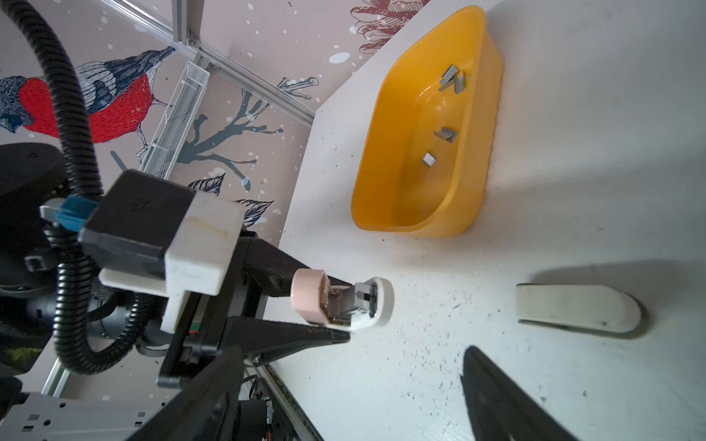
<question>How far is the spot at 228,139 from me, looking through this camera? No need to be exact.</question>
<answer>77cm.</answer>
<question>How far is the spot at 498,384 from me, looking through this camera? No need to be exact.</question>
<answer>7cm.</answer>
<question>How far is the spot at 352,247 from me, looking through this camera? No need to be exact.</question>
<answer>43cm.</answer>
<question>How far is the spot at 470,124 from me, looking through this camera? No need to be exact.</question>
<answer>22cm.</answer>
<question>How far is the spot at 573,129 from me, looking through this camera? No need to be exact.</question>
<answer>21cm.</answer>
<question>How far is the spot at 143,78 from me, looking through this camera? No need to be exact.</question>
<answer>66cm.</answer>
